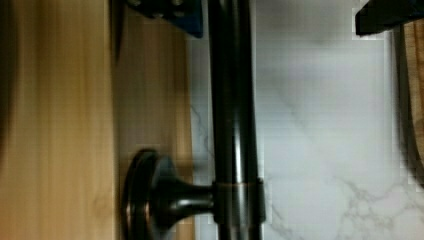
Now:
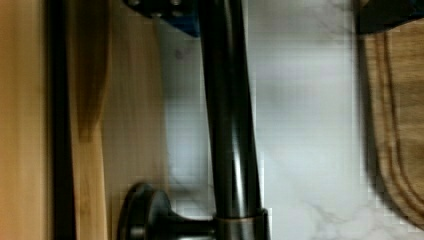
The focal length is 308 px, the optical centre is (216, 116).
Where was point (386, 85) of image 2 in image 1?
[422, 63]
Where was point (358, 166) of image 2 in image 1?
[392, 144]
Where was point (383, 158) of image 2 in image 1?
[418, 136]
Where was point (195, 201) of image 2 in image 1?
hidden
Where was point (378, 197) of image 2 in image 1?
[410, 173]
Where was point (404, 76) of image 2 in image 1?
out of view
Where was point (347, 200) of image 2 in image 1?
[380, 177]
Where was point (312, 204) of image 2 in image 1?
[344, 180]
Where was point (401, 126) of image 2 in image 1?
out of view
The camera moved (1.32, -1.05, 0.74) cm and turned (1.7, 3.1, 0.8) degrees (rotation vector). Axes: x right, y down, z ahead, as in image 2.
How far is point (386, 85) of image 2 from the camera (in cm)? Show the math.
In image 1: (422, 63)
Lens distortion: small
Without the rotation = (422, 63) rotated by (-1.7, -3.1, -0.8) degrees = (397, 71)
Shift in y = 71 - 85 = -14 px
Pixels from centre = 71 - 116 = -45 px
Depth = (focal length × move down - pixels from centre × move ahead) / shift = (308 × (-1.05) - (-45) × 0.74) / (-14) = (-323.4 - (-33.3)) / (-14) = -290.1 / (-14) = 20.7 cm
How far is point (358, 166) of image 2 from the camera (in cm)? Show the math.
In image 1: (392, 144)
Lens distortion: small
Without the rotation = (392, 144) rotated by (-1.7, -3.1, -0.8) degrees = (371, 150)
Shift in y = 150 - 166 = -16 px
Pixels from centre = 150 - 116 = 34 px
Depth = (focal length × move down - pixels from centre × move ahead) / shift = (308 × (-1.05) - 34 × 0.74) / (-16) = (-323.4 - 25.16) / (-16) = -348.56 / (-16) = 21.8 cm
